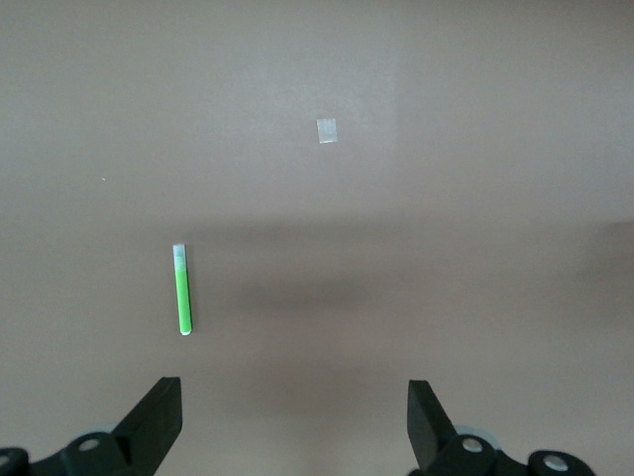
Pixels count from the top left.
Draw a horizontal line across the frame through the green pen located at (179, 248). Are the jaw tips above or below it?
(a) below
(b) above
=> (a)
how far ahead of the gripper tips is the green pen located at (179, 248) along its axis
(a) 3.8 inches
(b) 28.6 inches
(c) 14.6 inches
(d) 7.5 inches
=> (c)
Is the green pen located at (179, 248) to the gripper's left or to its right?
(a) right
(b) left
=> (b)
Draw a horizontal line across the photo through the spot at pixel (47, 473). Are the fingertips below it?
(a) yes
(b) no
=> (b)
